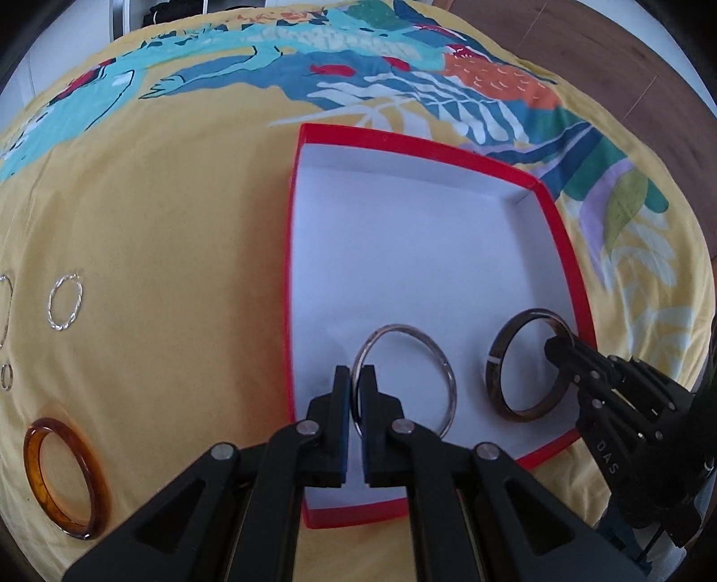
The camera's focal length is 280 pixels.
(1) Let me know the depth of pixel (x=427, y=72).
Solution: I'd say 0.339 metres.
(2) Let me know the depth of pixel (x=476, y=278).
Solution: I'd say 0.171 metres.
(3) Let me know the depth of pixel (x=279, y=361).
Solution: I'd say 0.126 metres.
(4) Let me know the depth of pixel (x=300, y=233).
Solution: I'd say 0.152 metres.
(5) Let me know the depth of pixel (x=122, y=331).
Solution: I'd say 0.109 metres.
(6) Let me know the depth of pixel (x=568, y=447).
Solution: I'd say 0.137 metres.
